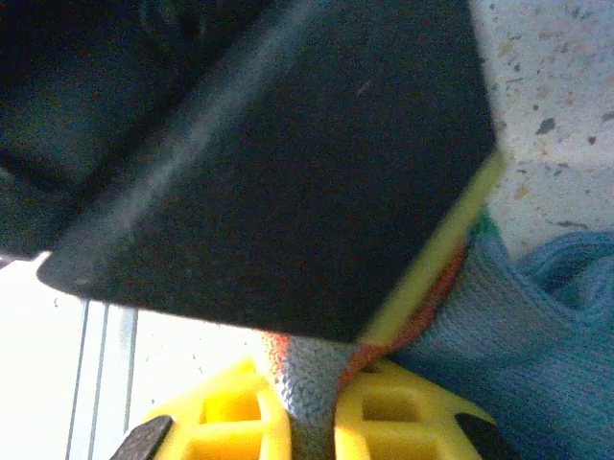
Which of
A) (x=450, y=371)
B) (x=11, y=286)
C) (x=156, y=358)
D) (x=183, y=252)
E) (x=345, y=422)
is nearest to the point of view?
(x=183, y=252)

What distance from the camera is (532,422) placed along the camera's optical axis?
3.00 inches

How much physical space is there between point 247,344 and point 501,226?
9.3 cm

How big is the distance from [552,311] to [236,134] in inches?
2.66

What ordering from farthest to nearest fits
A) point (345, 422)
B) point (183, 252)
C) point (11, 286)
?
1. point (11, 286)
2. point (345, 422)
3. point (183, 252)

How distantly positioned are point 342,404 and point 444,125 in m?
0.049

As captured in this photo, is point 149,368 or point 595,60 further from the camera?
point 149,368

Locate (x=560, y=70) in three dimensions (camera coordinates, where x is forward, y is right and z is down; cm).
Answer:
(8.9, 6.1, -3.9)

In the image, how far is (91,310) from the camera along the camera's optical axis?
0.235m

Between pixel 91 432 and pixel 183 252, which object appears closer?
pixel 183 252

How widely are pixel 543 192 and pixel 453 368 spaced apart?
0.045m

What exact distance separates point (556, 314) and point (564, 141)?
42 millimetres

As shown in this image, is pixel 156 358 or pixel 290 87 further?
pixel 156 358

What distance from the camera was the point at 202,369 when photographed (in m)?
0.151

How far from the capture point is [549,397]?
0.075 meters

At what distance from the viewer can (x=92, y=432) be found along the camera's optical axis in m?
0.199

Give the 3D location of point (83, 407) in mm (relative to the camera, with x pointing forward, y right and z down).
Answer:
(212, -128, 99)

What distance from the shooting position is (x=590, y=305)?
0.072m

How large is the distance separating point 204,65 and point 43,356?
314mm

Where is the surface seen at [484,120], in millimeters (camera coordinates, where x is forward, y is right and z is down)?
(48, 23, -15)

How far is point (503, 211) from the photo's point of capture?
0.091 m

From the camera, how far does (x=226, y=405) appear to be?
0.072 m

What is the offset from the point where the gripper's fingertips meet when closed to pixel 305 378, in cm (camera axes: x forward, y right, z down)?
(-2.9, -0.2, -1.0)

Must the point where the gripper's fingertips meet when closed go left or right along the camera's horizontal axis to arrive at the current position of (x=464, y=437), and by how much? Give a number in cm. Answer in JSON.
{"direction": "right", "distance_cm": 2.2}

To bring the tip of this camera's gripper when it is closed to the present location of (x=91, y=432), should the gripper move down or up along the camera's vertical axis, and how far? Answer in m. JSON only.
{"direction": "down", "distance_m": 0.072}

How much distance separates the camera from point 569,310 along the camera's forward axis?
71 mm

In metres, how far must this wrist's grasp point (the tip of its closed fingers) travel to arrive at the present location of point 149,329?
0.122
